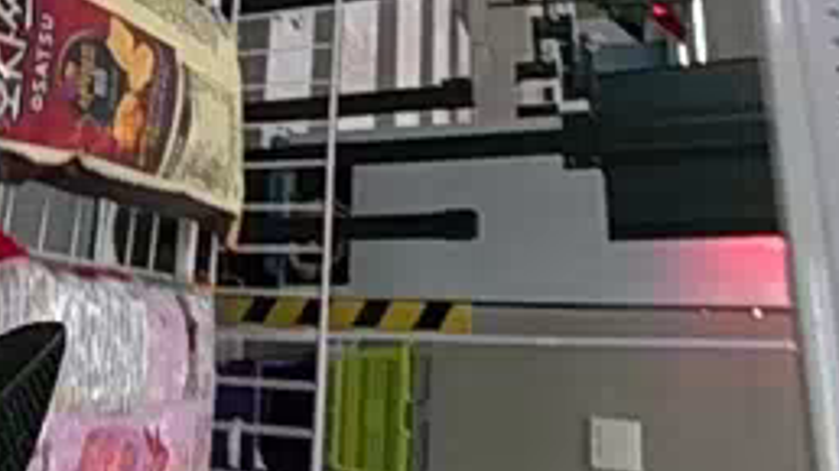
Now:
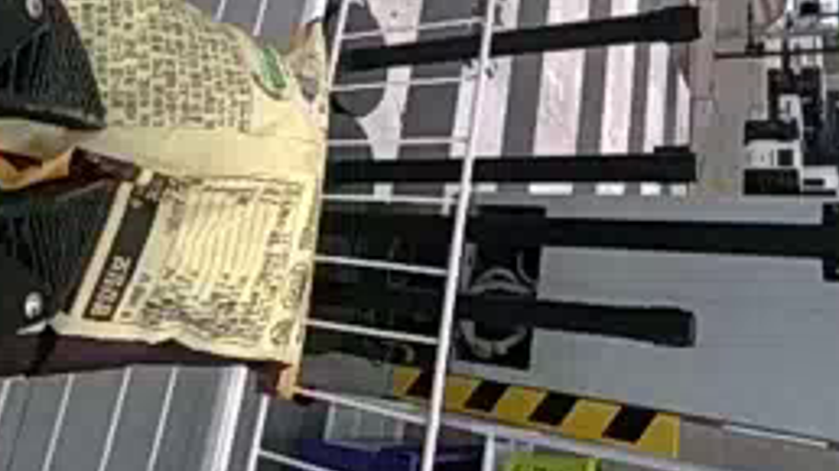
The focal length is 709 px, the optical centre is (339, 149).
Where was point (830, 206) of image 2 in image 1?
[568, 115]
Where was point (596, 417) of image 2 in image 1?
[406, 315]
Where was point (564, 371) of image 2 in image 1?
[377, 277]
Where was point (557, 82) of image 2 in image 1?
[356, 32]
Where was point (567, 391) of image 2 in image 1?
[380, 297]
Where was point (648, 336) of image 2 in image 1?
[443, 233]
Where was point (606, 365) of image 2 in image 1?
[410, 265]
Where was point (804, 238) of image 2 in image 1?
[551, 142]
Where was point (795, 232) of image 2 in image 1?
[544, 137]
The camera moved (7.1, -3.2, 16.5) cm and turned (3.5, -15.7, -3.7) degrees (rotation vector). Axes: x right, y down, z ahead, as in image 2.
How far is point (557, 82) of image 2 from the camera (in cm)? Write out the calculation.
Same point in image 1: (356, 32)
Lens distortion: small
Corrected for the turn = (356, 32) rotated by (-3.5, 15.7, 3.7) degrees = (562, 80)
Parallax in x = 562 - 557 = 5 px, too small to triangulate
Depth by eye ≈ 341.0 cm
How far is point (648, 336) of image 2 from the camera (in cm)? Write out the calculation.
Same point in image 1: (443, 233)
Lens distortion: small
Corrected for the turn = (443, 233) rotated by (-3.5, 15.7, 3.7) degrees = (650, 300)
Parallax in y = 300 - 336 = -36 px
Pixels from centre = 300 - 149 = 151 px
Depth = (focal length · move down - pixels from centre · move ahead) / parallax = (709 · (-3.2) - 151 · 16.5) / (-36) = (-2268.8 - 2491.5) / (-36) = -4760.3 / (-36) = 132.2 cm
